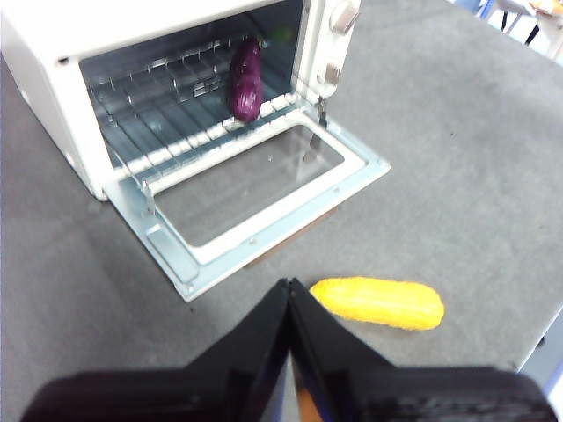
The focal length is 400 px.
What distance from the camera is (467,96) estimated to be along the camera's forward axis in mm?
679

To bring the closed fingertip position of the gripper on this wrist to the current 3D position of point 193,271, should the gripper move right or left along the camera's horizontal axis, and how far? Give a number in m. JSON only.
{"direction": "left", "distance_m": 0.090}

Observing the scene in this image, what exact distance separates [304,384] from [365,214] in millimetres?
417

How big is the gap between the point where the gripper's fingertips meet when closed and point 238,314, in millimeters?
295

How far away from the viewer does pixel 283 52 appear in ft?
1.75

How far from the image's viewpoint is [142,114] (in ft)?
1.72

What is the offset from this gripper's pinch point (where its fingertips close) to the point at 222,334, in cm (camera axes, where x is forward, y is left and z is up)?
(26.6, 6.5, -9.0)

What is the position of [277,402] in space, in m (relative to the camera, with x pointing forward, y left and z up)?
(0.101, 0.003, -0.048)

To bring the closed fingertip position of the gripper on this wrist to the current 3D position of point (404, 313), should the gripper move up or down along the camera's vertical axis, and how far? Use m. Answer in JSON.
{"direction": "down", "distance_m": 0.070}

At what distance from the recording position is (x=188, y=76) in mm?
579

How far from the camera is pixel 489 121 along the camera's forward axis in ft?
2.12

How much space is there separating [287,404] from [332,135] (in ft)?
1.04

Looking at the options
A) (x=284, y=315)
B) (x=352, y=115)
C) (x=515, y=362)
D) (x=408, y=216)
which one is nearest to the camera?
(x=284, y=315)

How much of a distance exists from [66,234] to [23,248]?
1.65 inches

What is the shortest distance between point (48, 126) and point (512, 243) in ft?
1.85

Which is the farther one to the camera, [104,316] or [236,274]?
[236,274]

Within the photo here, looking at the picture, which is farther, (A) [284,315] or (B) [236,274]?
(B) [236,274]

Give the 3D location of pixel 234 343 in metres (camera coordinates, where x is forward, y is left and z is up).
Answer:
(0.088, 0.012, -0.029)

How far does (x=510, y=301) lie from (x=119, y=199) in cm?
44.2

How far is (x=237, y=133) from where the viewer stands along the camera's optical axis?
1.640ft

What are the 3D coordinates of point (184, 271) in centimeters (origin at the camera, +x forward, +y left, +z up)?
(37.2, 9.7, -5.6)

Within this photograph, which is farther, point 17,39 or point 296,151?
point 296,151

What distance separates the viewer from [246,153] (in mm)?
535

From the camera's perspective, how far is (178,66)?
1.921 feet

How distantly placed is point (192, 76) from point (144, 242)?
29.5cm

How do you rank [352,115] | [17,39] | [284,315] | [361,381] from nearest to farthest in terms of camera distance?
[361,381], [284,315], [17,39], [352,115]

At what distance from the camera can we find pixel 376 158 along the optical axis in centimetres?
49.2
